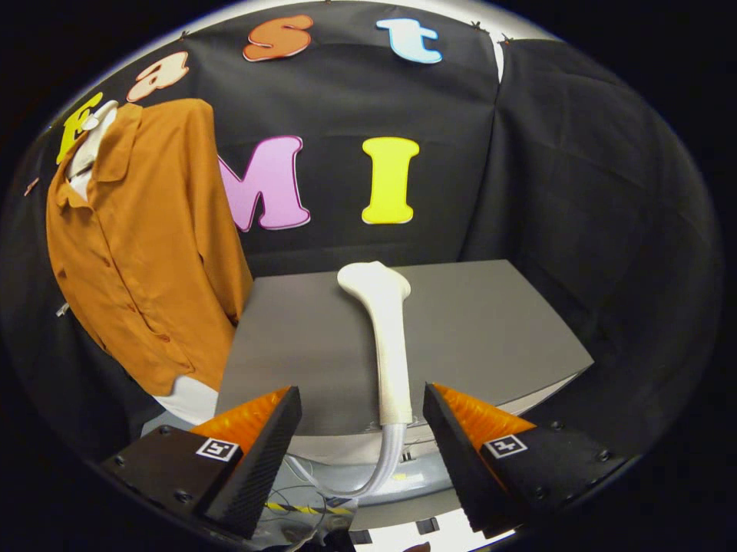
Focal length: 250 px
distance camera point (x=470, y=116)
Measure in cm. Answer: 59.2 cm
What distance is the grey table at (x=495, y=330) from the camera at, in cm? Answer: 31.7 cm
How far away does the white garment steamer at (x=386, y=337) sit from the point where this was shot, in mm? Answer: 285 mm
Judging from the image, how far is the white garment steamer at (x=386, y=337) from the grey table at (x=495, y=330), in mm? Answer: 163 mm
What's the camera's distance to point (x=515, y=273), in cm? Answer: 43.6 cm
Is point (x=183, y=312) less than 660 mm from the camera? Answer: yes
